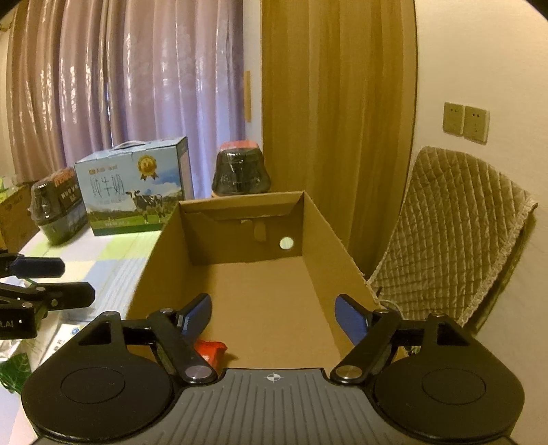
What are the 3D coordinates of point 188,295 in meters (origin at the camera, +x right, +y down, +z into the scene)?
(-0.133, 0.093, 0.385)

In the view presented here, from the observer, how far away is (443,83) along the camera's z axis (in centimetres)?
52.0

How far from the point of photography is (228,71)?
1.181 m

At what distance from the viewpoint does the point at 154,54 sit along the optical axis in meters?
1.077

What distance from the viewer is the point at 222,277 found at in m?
0.431

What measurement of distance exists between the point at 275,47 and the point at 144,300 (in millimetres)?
662

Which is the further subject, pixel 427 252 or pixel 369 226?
pixel 369 226

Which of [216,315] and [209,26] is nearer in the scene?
[216,315]

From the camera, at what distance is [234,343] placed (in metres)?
0.316

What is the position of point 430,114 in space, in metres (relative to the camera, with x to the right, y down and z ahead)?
(0.484, -0.375, 0.611)

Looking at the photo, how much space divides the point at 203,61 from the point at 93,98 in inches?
27.89

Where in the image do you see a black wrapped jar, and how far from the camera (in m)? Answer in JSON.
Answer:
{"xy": [241, 171], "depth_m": 0.490}

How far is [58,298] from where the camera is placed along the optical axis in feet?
0.389

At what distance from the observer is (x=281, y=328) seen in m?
0.338

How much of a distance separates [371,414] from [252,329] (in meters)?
0.312

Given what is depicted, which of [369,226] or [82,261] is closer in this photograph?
[82,261]

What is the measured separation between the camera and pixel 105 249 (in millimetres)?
506

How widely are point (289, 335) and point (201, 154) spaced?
1313 millimetres
